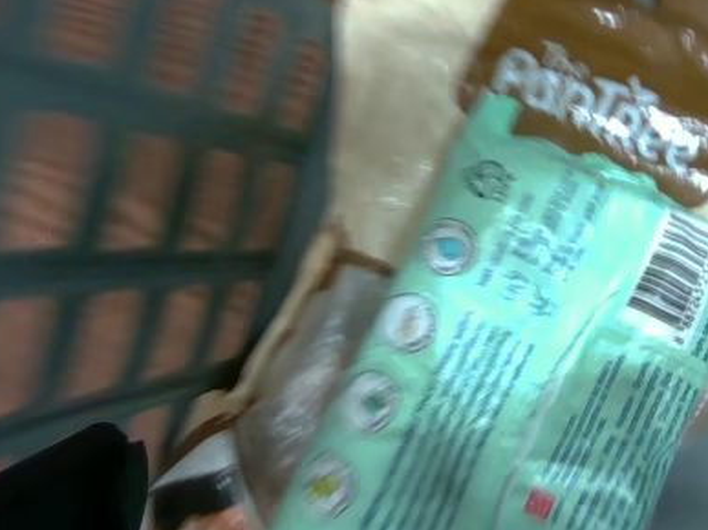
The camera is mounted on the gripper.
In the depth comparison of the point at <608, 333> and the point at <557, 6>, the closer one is the point at <608, 333>.
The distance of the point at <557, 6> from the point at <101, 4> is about 11 cm.
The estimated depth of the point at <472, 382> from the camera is 13 cm.
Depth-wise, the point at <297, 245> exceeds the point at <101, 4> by 7 cm.
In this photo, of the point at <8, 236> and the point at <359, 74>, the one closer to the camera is the point at <8, 236>.
